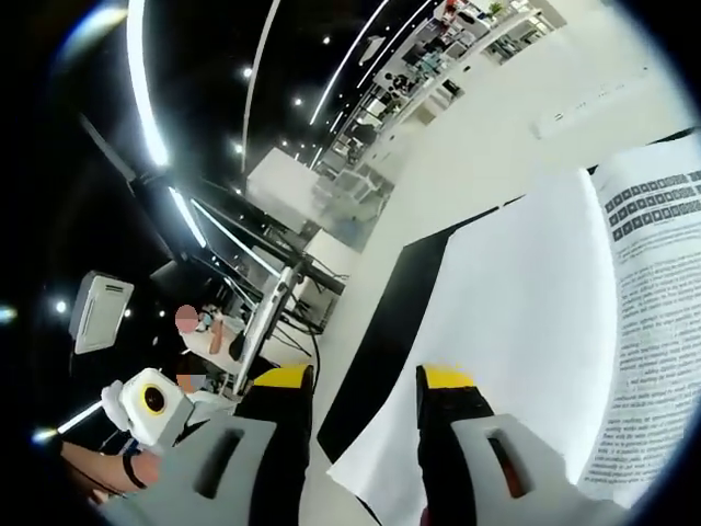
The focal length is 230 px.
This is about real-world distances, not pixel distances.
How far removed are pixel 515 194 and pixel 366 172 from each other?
3.037 meters

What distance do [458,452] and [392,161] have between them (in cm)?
273.9

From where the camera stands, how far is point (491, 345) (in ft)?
0.448

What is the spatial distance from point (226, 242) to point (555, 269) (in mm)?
517

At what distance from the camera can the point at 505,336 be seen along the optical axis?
5.11 inches

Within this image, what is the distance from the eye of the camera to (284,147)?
4387 millimetres

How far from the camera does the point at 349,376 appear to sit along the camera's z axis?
0.282m

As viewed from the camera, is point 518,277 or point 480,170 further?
point 480,170

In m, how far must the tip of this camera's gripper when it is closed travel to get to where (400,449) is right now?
0.090

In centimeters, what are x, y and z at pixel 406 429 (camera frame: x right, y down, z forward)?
(3.9, 13.1, 15.2)

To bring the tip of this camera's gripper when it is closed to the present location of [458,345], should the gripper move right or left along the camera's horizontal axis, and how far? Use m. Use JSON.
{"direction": "right", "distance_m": 0.075}

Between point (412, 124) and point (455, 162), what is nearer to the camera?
point (455, 162)

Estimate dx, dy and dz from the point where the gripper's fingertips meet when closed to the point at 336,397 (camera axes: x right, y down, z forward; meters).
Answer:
(-0.034, 0.112, 0.151)

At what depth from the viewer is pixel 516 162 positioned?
210 millimetres

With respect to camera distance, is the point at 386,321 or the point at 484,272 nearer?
the point at 484,272

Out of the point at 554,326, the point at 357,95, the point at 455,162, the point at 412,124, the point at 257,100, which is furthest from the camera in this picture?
the point at 357,95

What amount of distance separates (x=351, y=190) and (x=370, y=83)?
3.100 meters

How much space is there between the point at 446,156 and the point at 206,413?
1.885ft

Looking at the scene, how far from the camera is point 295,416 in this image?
63 millimetres

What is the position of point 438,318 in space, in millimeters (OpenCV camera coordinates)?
(75, 47, 206)

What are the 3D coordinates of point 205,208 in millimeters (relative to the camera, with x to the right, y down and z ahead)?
(-292, -112, 358)

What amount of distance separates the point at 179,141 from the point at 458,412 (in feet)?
11.685

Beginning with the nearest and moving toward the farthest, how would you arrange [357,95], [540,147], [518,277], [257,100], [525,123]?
1. [518,277]
2. [540,147]
3. [525,123]
4. [257,100]
5. [357,95]

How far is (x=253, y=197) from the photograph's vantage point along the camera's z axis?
4.383 m

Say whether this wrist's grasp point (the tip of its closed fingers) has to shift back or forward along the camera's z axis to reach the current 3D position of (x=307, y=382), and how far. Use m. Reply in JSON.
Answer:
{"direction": "back", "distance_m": 0.038}

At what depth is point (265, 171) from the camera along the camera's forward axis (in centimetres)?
413.1

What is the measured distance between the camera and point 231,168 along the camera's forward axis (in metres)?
3.499
